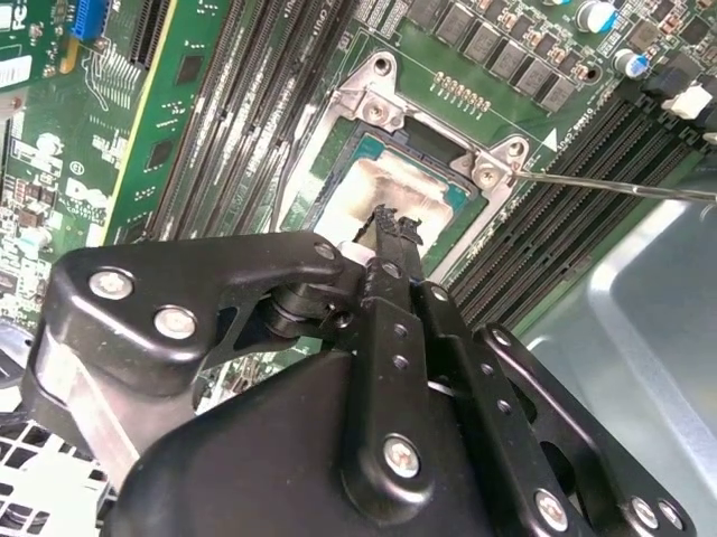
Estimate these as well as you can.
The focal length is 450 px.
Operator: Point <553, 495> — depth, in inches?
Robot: Point <553, 495> sits about 3 in away.
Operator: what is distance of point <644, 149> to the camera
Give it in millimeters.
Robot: The camera is 155 mm from point <644, 149>.
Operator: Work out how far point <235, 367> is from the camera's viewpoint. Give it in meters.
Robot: The camera is 0.22 m from point <235, 367>.
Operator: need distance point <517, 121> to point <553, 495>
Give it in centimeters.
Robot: Around 12 cm.
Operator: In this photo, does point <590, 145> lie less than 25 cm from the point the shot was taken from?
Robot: yes
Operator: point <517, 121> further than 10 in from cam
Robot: no
